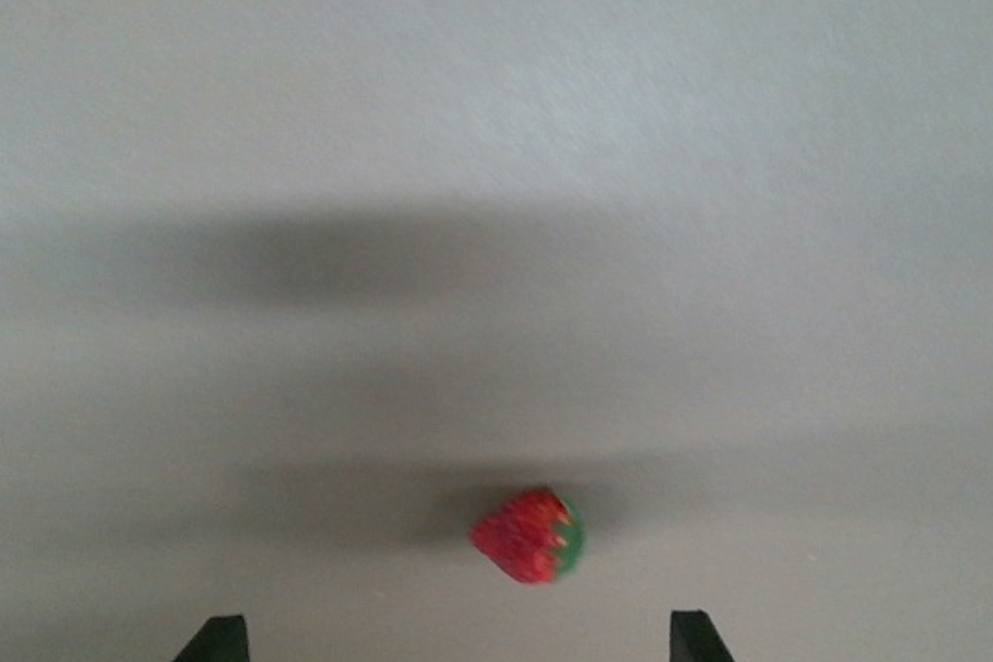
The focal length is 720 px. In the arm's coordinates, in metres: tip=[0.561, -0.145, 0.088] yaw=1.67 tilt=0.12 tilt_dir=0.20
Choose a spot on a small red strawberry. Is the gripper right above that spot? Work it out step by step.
Small red strawberry: pixel (533, 535)
Going straight down, the gripper lands at: (471, 464)
Gap right in the picture ≈ 0.021 m
Gap up in the picture ≈ -0.020 m
Picture right, in the arm's axes = (cos(yaw), sin(yaw)) = (cos(1.67), sin(1.67)) = (-0.099, 0.995)
Picture up, in the arm's axes = (-sin(yaw), cos(yaw)) = (-0.995, -0.099)
Move = gap right × picture right + gap up × picture up = 0.021 × (-0.099, 0.995) + (-0.020) × (-0.995, -0.099) = (0.018, 0.023) m
New position = tip + move = (0.561, -0.145) + (0.018, 0.023) = (0.579, -0.122) m
Length of the move = √(0.018² + 0.023²) = 0.029 m
Lined up (within 0.02 m)? 0.029 ≥ 0.02, so no
